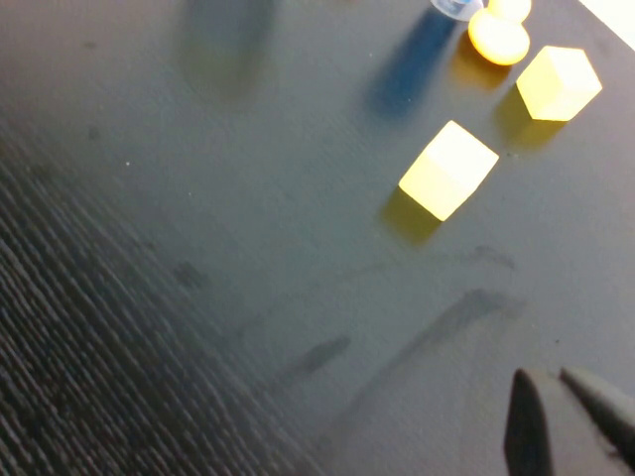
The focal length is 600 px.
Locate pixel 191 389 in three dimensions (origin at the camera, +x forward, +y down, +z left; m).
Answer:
(0.275, 0.066, 0.054)

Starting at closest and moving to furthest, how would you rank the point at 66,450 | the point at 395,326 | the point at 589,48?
the point at 66,450 → the point at 395,326 → the point at 589,48

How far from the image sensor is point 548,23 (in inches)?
20.91

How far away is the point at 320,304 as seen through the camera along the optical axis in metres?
0.32

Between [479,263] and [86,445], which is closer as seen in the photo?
[86,445]

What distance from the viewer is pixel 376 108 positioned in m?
0.41

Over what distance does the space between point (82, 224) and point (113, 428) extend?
0.10 metres

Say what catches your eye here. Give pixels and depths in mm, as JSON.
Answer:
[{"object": "yellow cube", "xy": [447, 168], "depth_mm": 338}]

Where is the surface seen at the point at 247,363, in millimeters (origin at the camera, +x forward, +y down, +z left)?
(290, 58, 30)

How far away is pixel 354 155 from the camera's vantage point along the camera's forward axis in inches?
14.93

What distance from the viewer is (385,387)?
312mm

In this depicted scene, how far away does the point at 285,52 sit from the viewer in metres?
0.40

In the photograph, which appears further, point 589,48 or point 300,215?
point 589,48

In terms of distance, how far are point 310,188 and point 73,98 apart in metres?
0.14

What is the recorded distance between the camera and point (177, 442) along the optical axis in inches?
10.33

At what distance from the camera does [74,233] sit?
11.48 inches

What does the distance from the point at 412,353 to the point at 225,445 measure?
0.375ft

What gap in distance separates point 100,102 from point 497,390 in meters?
0.27
